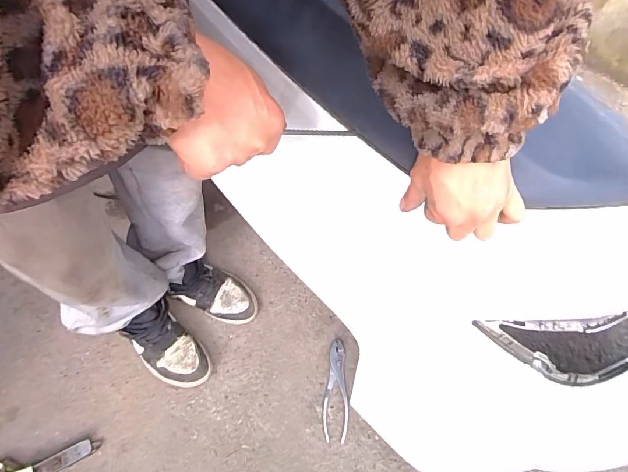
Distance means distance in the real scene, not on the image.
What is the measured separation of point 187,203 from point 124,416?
46.4 cm

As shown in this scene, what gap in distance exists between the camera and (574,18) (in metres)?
0.275

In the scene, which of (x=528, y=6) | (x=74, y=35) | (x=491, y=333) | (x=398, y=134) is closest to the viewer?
(x=74, y=35)

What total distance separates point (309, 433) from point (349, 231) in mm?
452

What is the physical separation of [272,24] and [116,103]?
365 millimetres

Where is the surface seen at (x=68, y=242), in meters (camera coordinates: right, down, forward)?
(-0.270, 0.007, 0.442)

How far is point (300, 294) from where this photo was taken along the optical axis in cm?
92.3

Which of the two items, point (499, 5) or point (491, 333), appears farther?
point (491, 333)

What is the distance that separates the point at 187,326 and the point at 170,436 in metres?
0.211

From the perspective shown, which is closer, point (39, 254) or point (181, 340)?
point (39, 254)

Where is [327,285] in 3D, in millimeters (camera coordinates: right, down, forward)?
(19, 70, 568)

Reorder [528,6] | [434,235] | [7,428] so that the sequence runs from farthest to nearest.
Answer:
[7,428], [434,235], [528,6]

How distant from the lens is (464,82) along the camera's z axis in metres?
0.278

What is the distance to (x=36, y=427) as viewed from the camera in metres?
0.751

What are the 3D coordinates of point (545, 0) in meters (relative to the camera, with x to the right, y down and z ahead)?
(0.144, -0.146, 0.251)

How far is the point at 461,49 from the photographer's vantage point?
277 millimetres

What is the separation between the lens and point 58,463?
2.342 ft

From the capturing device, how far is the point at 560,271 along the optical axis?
46.6 centimetres

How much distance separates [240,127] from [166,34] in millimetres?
84

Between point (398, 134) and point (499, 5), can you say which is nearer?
point (499, 5)

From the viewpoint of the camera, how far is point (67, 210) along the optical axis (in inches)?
17.33

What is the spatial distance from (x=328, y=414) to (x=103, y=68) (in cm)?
75.0

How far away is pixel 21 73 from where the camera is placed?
22.0 cm
